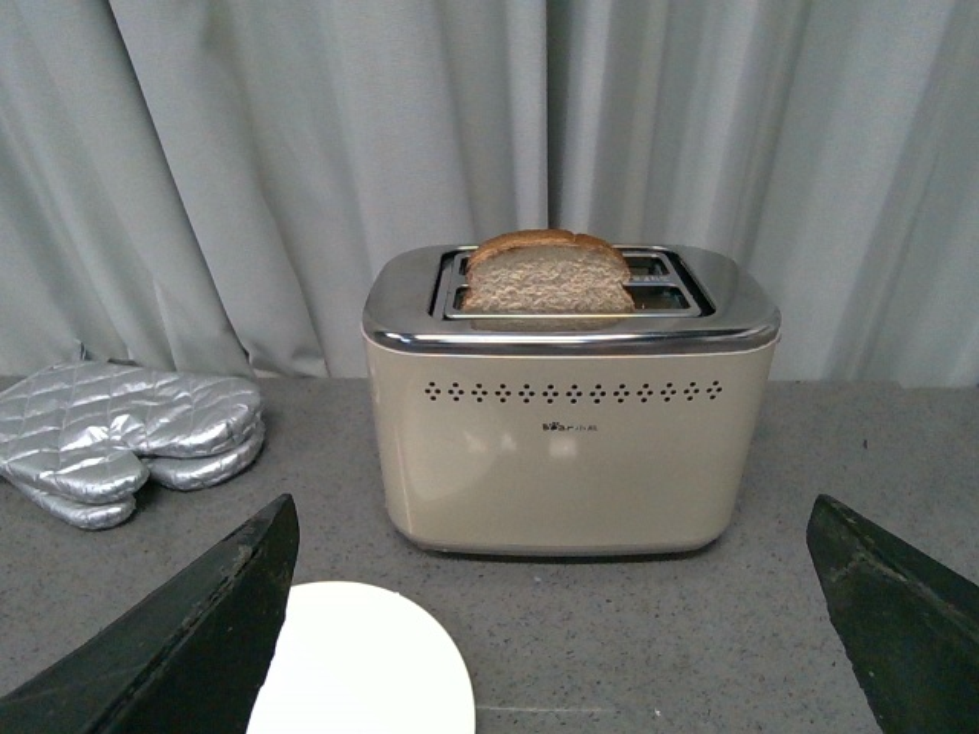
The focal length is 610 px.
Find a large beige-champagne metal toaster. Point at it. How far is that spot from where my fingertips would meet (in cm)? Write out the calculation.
Where the fingertips would meet: pixel (538, 510), depth ~ 10.0 cm
Large beige-champagne metal toaster: pixel (569, 444), depth ~ 36.8 cm
Forward = object depth - fingertip depth = 36.8 - 10.0 = 26.8 cm
Right of the fingertips ~ 4.0 cm
Down from the fingertips ~ 2.0 cm
Total distance = sqrt(forward**2 + right**2 + down**2) = sqrt(26.8**2 + 4.0**2 + 2.0**2) = 27.2 cm
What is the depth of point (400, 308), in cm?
37.0
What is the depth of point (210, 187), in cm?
53.0
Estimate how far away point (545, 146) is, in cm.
53.1
